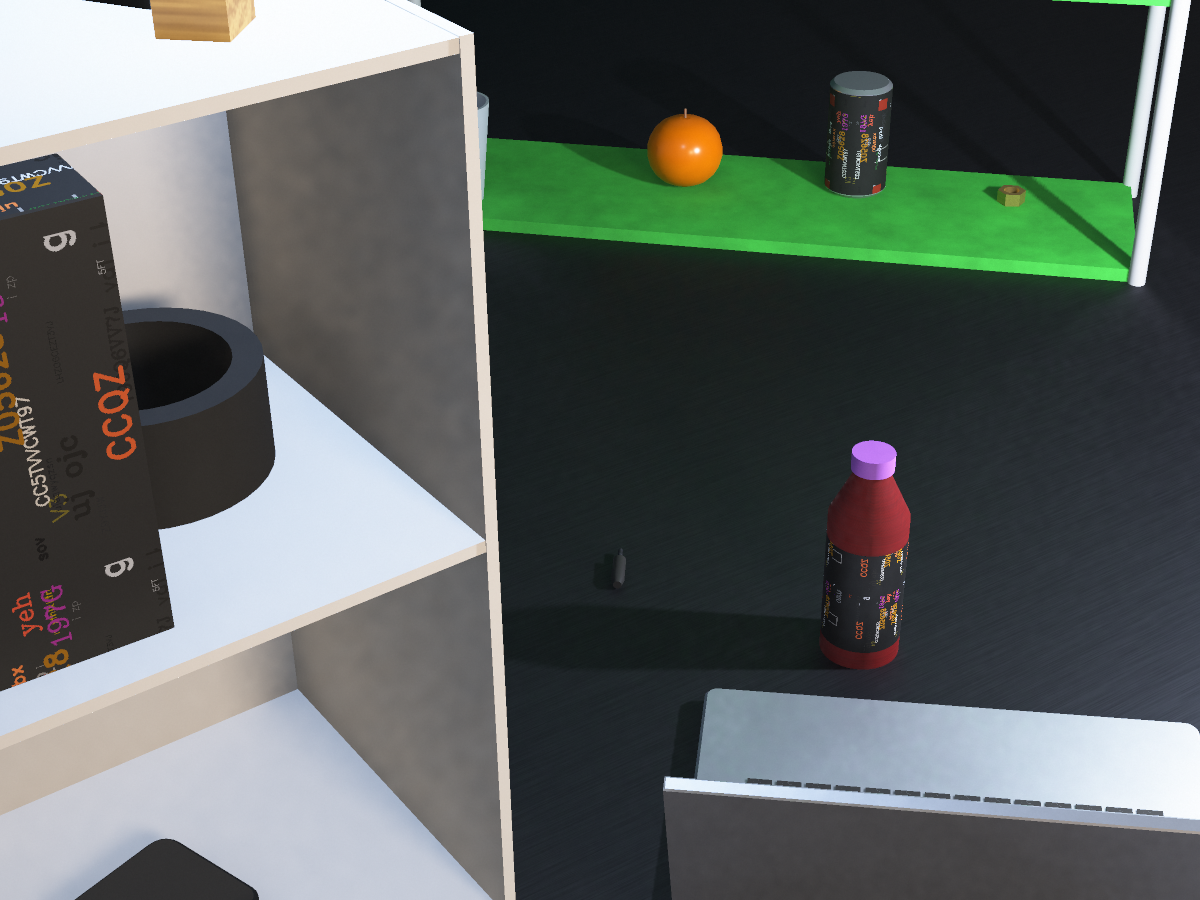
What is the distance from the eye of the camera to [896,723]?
1.237 m

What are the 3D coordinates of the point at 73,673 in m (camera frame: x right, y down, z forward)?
(-0.187, 0.079, 0.651)

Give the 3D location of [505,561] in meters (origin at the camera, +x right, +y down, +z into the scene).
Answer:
(-0.074, 0.087, 1.425)

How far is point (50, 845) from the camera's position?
867 mm

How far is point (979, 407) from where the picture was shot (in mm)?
1618

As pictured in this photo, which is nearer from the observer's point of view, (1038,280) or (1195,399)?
(1195,399)

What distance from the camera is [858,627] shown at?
128.7 cm

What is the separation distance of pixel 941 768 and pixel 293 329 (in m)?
0.589

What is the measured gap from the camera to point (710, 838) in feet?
3.151

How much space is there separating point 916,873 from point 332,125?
1.676 ft

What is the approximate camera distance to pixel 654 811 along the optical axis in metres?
1.184

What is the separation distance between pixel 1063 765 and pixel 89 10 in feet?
2.695

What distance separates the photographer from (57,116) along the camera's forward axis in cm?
55.5

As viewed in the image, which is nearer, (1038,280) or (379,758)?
(379,758)

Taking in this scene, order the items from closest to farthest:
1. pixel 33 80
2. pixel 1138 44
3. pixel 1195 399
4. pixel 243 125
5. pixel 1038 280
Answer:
pixel 33 80 → pixel 243 125 → pixel 1195 399 → pixel 1038 280 → pixel 1138 44

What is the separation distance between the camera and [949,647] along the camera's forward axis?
1.327 meters

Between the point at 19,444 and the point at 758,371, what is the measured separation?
1.127 m
